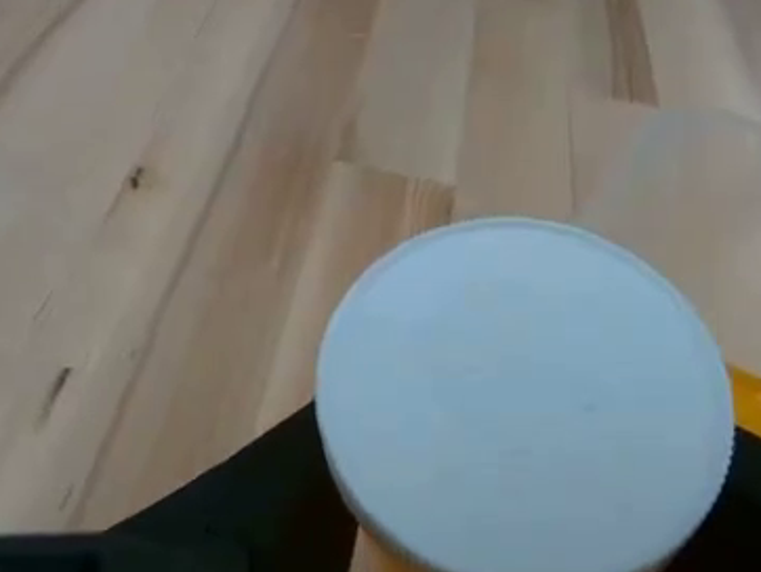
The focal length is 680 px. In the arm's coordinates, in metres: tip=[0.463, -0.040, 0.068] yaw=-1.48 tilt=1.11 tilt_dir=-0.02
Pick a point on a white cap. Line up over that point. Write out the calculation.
White cap: pixel (526, 402)
Where the gripper would land: (499, 412)
Offset right in the picture ≈ -0.008 m, ignoring height (the point only appears right of the landing spot because of the viewpoint)
Offset up in the picture ≈ -0.019 m
Picture right, in the arm's axes = (cos(yaw), sin(yaw)) = (cos(-1.48), sin(-1.48)) = (0.091, -0.996)
Picture up, in the arm's axes = (-sin(yaw), cos(yaw)) = (0.996, 0.091)
Move = offset right * picture right + offset up * picture up = -0.008 * (0.091, -0.996) + (-0.019) * (0.996, 0.091) = (-0.020, 0.006) m
New position = tip + move = (0.463, -0.040) + (-0.020, 0.006) = (0.443, -0.034) m
Distance to move = sqrt((-0.020)^2 + 0.006^2) = 0.021 m
Lined up already (within 0.02 m)? 0.021 >= 0.02, so no
